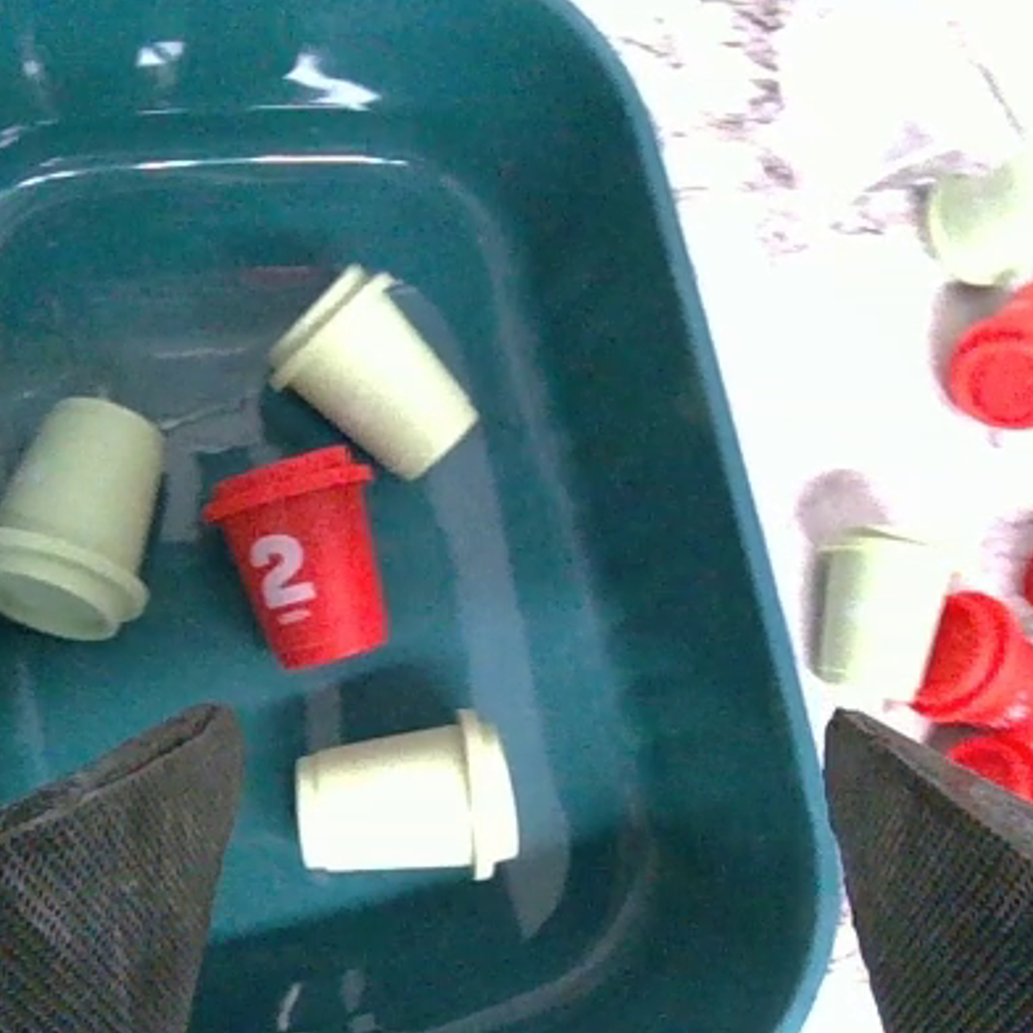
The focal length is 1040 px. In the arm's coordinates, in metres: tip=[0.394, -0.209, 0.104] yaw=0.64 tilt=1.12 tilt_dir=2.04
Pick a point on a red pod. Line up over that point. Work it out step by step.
Red pod: at (296, 528)
Where the gripper would land: (405, 756)
Error right in the picture ~ -0.024 m
Error up in the picture ~ 0.045 m
Picture right, in the arm's axes = (cos(yaw), sin(yaw)) = (cos(0.64), sin(0.64)) = (0.802, 0.597)
Picture up, in the arm's axes = (-sin(yaw), cos(yaw)) = (-0.597, 0.802)
Move = error right * picture right + error up * picture up = -0.024 * (0.802, 0.597) + 0.045 * (-0.597, 0.802) = (-0.046, 0.022) m
New position = tip + move = (0.394, -0.209) + (-0.046, 0.022) = (0.348, -0.187) m
Distance to move = sqrt((-0.046)**2 + 0.022**2) = 0.051 m
Already lined up (within 0.02 m)? 0.051 >= 0.02, so no
